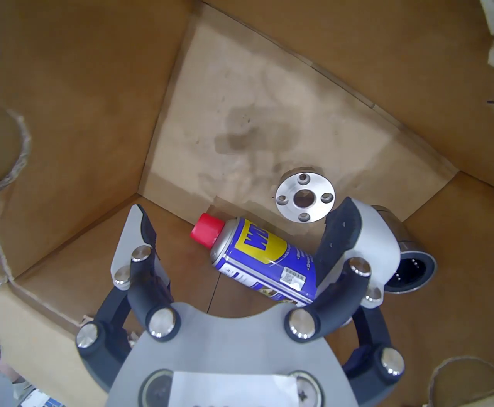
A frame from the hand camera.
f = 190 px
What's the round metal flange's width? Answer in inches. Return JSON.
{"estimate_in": 2.5}
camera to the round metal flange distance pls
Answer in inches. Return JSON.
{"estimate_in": 8.0}
